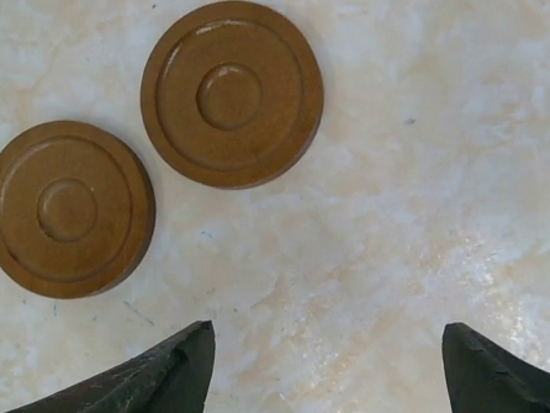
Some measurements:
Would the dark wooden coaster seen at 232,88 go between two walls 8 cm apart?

no

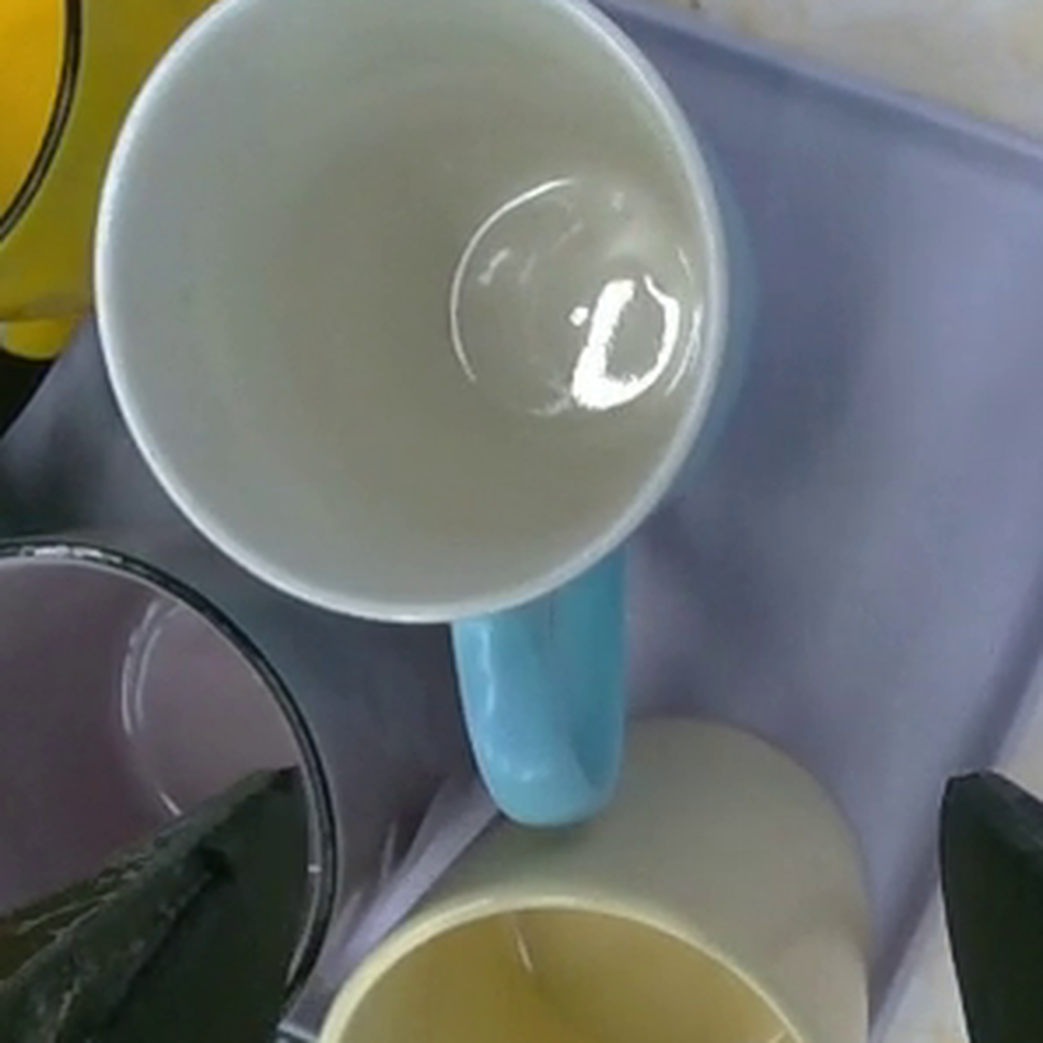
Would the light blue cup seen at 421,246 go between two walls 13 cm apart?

yes

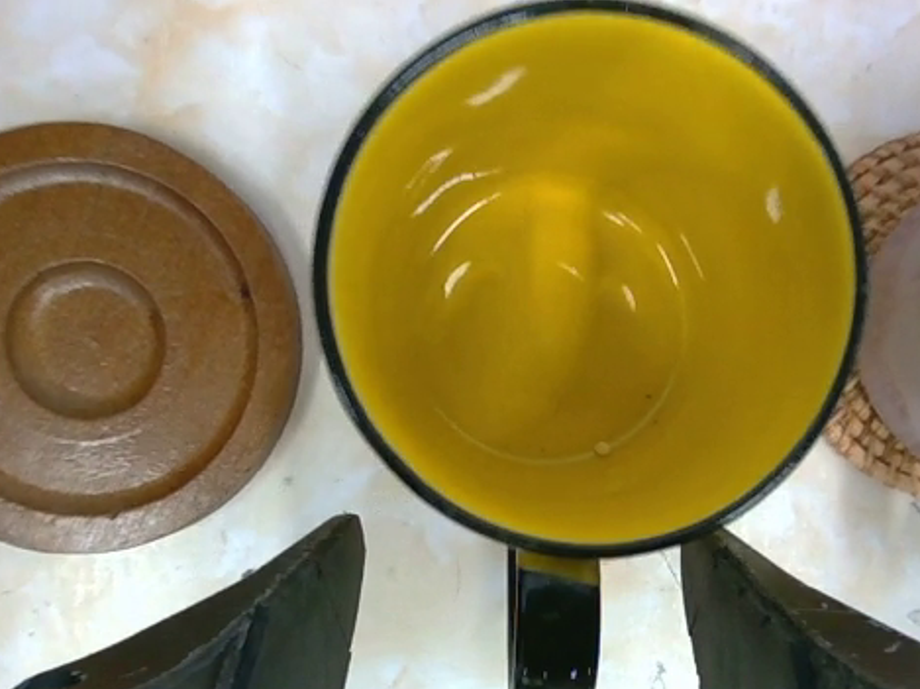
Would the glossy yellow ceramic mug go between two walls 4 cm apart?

no

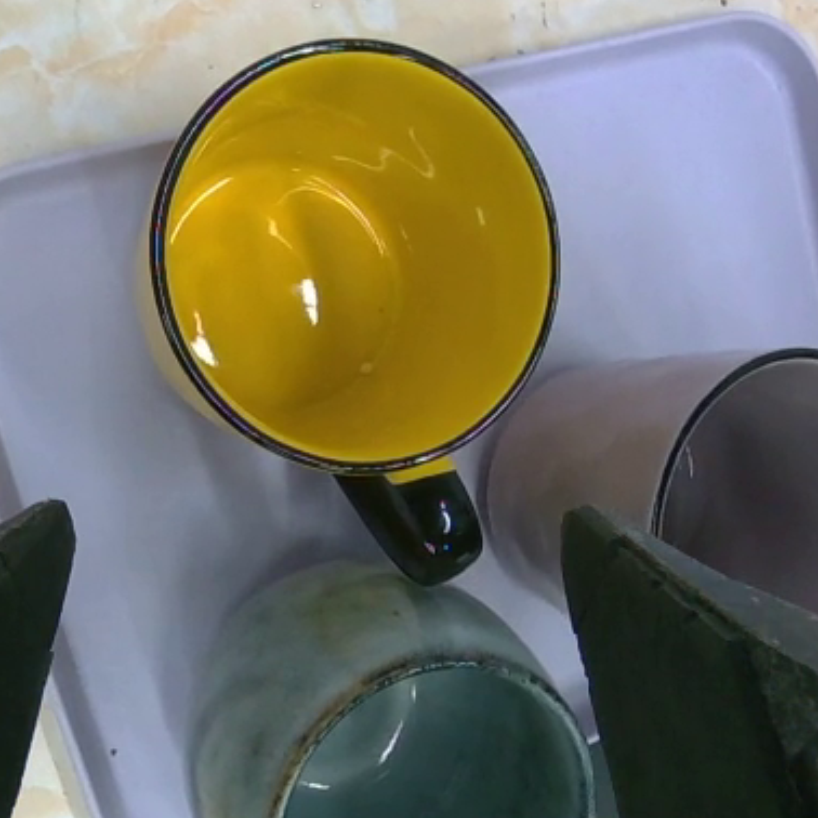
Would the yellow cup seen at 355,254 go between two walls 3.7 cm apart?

no

